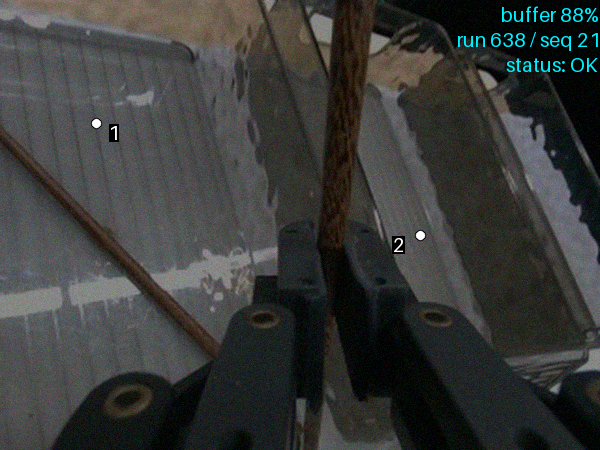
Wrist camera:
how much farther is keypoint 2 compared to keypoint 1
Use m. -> 0.120 metres
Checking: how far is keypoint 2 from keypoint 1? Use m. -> 0.247 metres
